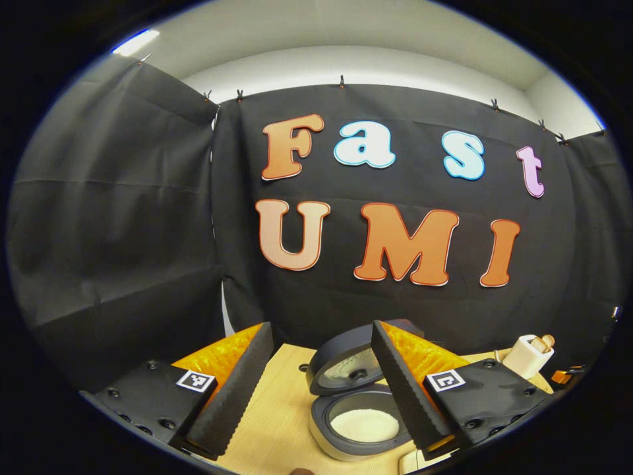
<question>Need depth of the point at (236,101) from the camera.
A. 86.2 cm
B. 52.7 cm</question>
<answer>A. 86.2 cm</answer>
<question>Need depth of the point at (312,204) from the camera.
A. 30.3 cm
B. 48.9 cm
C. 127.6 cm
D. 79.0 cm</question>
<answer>D. 79.0 cm</answer>
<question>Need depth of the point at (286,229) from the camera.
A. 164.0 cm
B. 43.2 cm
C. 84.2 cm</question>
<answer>C. 84.2 cm</answer>
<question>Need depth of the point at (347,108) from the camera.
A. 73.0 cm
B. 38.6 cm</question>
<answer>A. 73.0 cm</answer>
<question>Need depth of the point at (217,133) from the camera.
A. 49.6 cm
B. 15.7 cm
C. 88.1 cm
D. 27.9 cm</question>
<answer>C. 88.1 cm</answer>
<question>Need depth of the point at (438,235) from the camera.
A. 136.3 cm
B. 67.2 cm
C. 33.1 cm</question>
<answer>B. 67.2 cm</answer>
